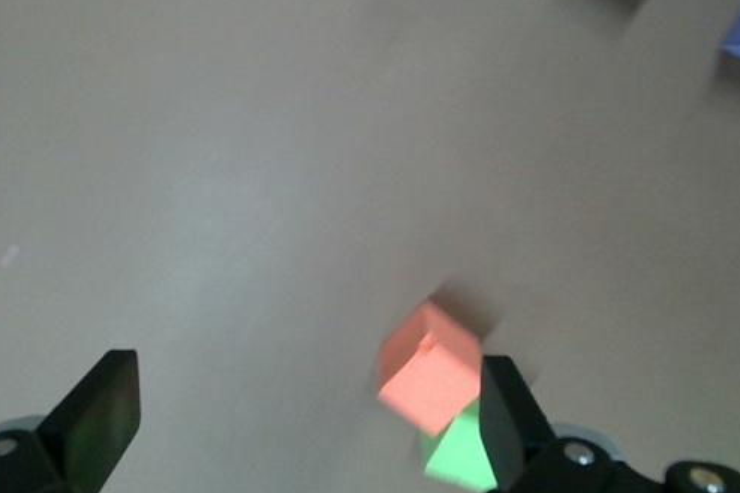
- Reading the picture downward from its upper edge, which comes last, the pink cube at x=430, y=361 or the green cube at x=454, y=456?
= the green cube
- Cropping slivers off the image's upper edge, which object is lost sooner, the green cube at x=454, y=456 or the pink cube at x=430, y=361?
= the pink cube
